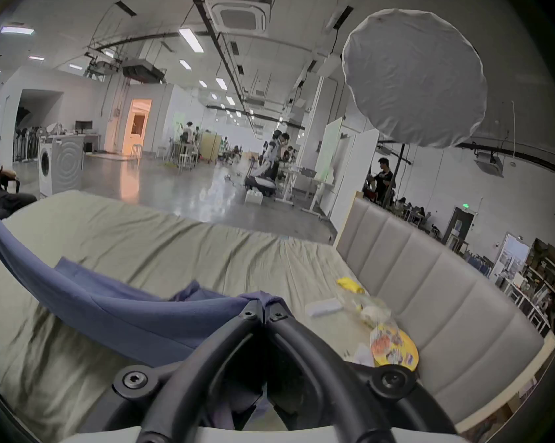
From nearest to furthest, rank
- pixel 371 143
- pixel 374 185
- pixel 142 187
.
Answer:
pixel 371 143 < pixel 142 187 < pixel 374 185

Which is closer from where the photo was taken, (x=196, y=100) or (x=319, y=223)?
(x=319, y=223)

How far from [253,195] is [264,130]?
4.443 meters

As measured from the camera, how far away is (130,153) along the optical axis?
17.124ft

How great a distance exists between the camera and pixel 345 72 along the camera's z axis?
803mm

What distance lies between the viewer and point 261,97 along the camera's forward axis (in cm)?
667.6

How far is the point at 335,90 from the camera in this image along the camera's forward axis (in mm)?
4963

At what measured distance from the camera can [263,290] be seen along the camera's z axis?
1.995ft

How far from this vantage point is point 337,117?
17.291 feet

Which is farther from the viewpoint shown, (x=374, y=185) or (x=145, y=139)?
(x=145, y=139)

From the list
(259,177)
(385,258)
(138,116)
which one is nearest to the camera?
(385,258)

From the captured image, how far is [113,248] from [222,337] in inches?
29.02

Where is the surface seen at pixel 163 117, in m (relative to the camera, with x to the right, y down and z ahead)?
(-4.019, -3.778, 5.164)

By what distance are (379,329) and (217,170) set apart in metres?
6.236

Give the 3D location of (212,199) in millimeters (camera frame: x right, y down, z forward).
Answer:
(-1132, -386, 3119)

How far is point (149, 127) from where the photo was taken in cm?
521.8

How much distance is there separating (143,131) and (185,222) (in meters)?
7.099

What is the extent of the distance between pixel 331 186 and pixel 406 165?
6170 mm

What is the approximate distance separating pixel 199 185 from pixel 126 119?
5.152 metres

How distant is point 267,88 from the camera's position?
21.034 ft

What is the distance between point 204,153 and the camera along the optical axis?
246.96 inches

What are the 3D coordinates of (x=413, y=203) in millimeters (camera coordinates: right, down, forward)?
(6168, -828, 7011)
